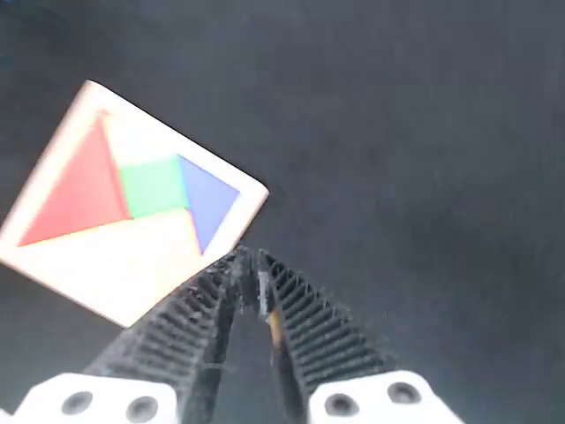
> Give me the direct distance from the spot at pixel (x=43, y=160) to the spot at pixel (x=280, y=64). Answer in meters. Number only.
0.155
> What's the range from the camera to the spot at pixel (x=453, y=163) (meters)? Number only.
0.271
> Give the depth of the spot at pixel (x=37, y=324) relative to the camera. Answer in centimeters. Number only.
25.5
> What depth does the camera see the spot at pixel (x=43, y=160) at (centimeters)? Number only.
24.1
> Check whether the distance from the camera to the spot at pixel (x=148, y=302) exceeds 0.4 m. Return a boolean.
false
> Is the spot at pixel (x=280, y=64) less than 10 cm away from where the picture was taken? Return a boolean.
false
